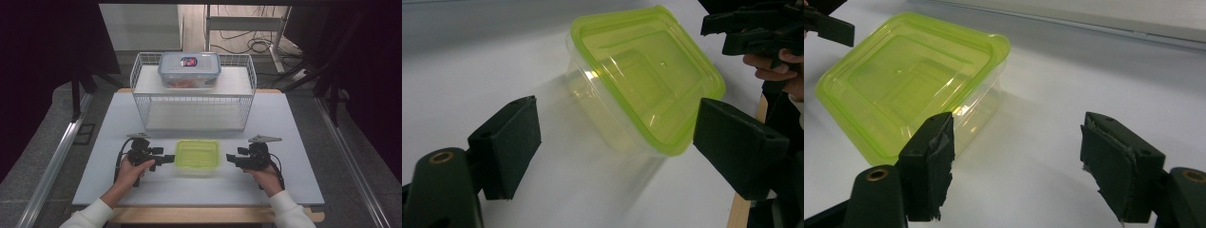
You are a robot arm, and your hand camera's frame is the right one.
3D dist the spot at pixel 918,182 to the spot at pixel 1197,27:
8 inches
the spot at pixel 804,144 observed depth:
9 inches
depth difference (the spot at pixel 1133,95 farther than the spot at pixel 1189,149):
1 inch
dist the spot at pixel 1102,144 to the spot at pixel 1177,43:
5 inches
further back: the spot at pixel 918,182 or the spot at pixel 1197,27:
the spot at pixel 1197,27
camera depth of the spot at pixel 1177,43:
7 inches
